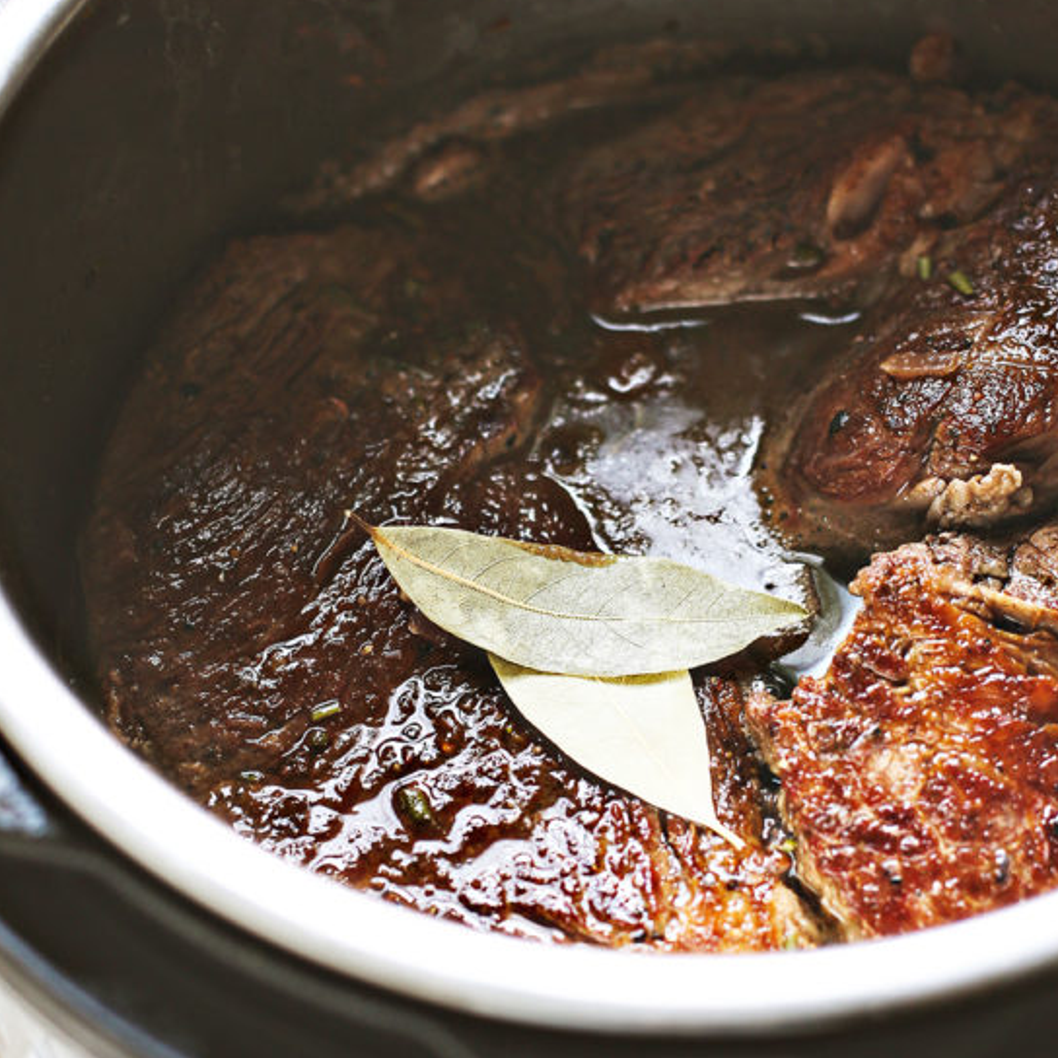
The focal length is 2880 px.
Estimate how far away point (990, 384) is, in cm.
58.1
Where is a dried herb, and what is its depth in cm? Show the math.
Location: (578, 603)
Opposite edges: (389, 570), (800, 638)
Size in the image = sqrt((800 - 389)^2 + (638 - 570)^2) = 417 px
Actual size ≈ 8.0 cm
Depth = focal length * actual size / size in the image = 2880 * 8.0 / 417 = 55.3 cm
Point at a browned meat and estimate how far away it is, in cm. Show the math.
Location: (333, 629)
Opposite edges: (176, 321), (603, 938)
Size in the image = sqrt((603 - 176)^2 + (938 - 321)^2) = 750 px
Actual size ≈ 14.7 cm
Depth = focal length * actual size / size in the image = 2880 * 14.7 / 750 = 56.4 cm
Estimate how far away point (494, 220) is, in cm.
64.5
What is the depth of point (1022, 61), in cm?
63.3
